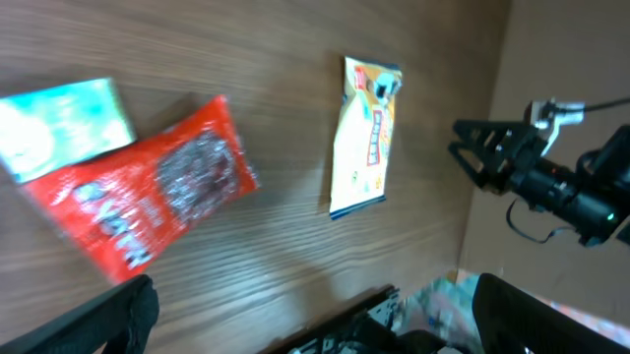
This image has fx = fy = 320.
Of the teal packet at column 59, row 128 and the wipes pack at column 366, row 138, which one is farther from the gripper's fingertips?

the wipes pack

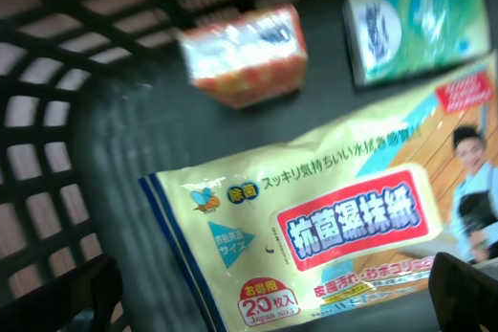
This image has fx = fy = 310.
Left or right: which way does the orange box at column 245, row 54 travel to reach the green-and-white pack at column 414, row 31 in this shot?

right

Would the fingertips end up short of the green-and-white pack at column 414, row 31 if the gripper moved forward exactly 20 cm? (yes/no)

no

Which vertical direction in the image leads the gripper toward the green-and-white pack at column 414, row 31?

up

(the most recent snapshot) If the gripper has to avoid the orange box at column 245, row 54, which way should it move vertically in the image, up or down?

down

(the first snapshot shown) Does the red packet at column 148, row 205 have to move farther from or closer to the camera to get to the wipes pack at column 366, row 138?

farther

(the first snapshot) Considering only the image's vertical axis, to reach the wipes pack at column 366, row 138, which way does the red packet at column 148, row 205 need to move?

up

